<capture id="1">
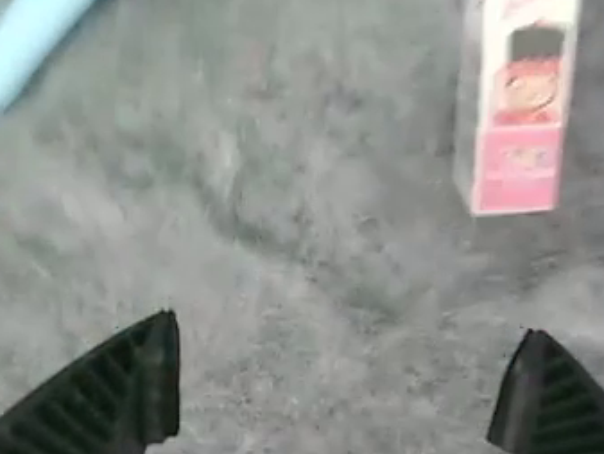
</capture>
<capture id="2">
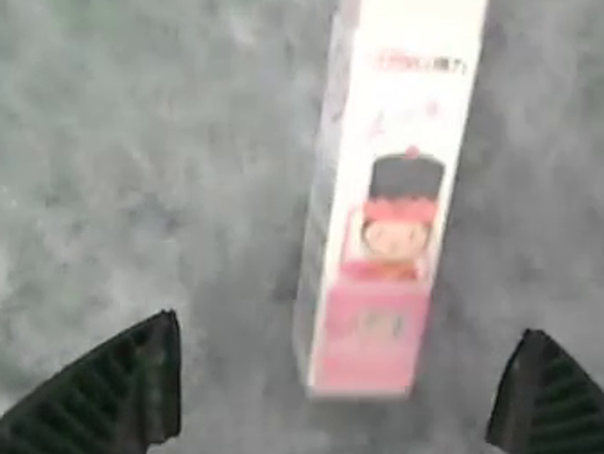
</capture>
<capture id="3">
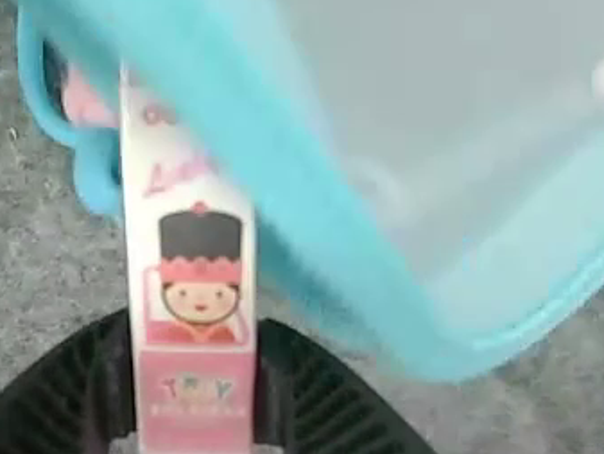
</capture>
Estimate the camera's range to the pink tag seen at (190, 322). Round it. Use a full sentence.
The pink tag seen at (190, 322) lies at roughly 11 centimeters from the camera.
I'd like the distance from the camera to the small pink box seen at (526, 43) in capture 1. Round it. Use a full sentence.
Along the camera's viewing axis, the small pink box seen at (526, 43) in capture 1 is 14 centimeters out.
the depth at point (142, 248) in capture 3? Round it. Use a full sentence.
The camera is separated from point (142, 248) in capture 3 by 10 centimeters.
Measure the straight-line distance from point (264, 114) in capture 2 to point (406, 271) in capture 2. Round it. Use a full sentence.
The segment joining point (264, 114) in capture 2 and point (406, 271) in capture 2 has a length of 3 centimeters.
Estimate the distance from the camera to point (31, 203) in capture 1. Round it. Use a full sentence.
The camera depth at point (31, 203) in capture 1 is 17 centimeters.
